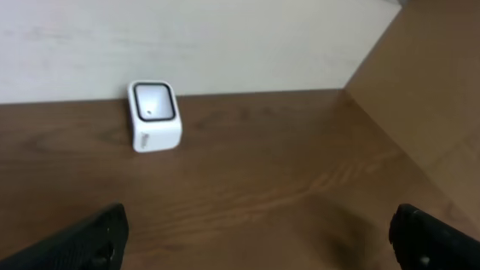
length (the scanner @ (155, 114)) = 5 in
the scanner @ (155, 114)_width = 3 in
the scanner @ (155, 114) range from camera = 20 in
